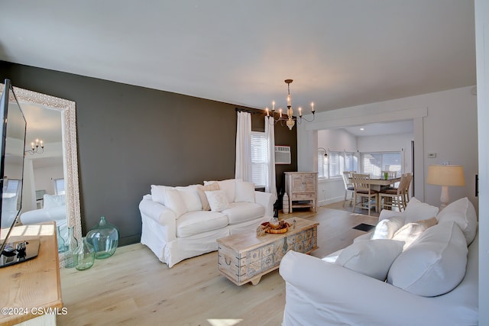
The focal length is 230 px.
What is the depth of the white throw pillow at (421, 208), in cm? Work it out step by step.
Endpoints: (403, 211), (438, 211)
Actual span ≈ 33.8 cm
Span in the image = 438 - 403 = 35 px
Depth = focal length * actual span / span in the image = 230 * 33.8 / 35 = 222.1 cm
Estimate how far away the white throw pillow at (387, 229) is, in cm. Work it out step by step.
Endpoints: (371, 238), (403, 220)
Actual span ≈ 29.2 cm
Span in the image = sqrt((403 - 371)^2 + (238 - 220)^2) = 37 px
Depth = focal length * actual span / span in the image = 230 * 29.2 / 37 = 181.5 cm
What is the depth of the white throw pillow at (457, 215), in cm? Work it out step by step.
Endpoints: (439, 212), (474, 237)
Actual span ≈ 30.2 cm
Span in the image = sqrt((474 - 439)^2 + (237 - 212)^2) = 43 px
Depth = focal length * actual span / span in the image = 230 * 30.2 / 43 = 161.5 cm
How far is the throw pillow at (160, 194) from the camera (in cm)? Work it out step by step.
Endpoints: (150, 187), (171, 187)
Actual span ≈ 30.3 cm
Span in the image = 171 - 150 = 21 px
Depth = focal length * actual span / span in the image = 230 * 30.3 / 21 = 331.9 cm
